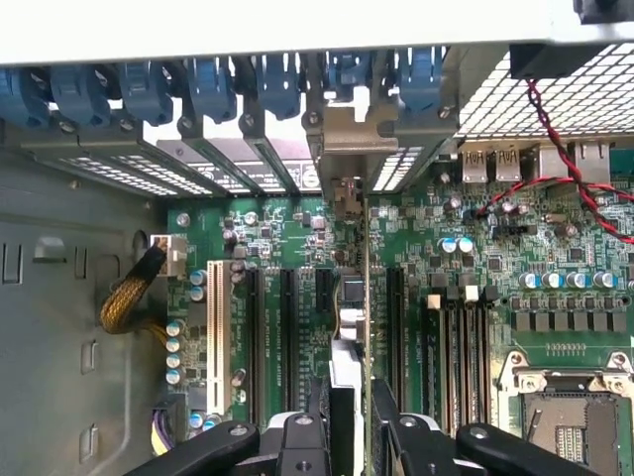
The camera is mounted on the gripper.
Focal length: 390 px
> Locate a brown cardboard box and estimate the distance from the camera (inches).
This photo doesn't show any brown cardboard box.
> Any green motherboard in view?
yes
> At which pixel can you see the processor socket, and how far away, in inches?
(565, 417), 8 inches
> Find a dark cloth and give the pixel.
I can't answer that: there isn't a dark cloth in the photo.
